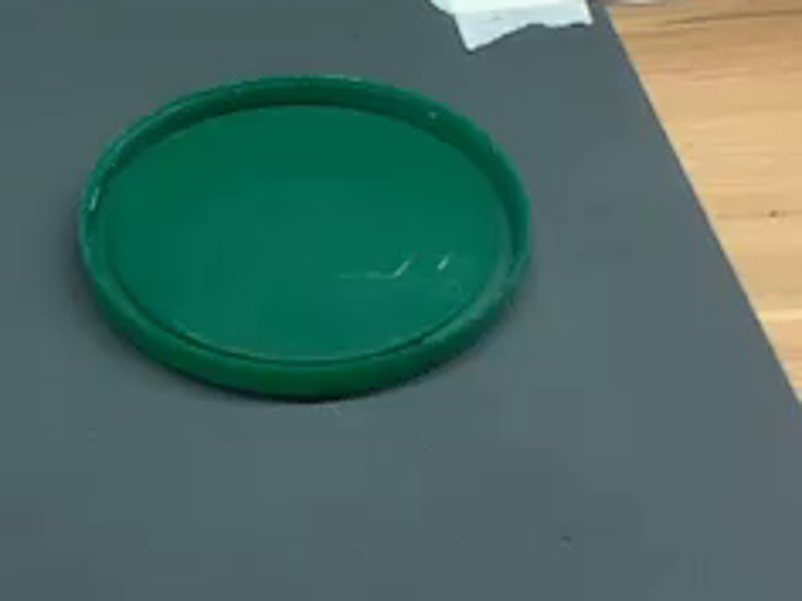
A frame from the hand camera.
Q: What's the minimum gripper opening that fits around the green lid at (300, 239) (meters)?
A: About 0.087 m.
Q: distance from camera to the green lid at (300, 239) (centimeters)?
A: About 40.2 cm.
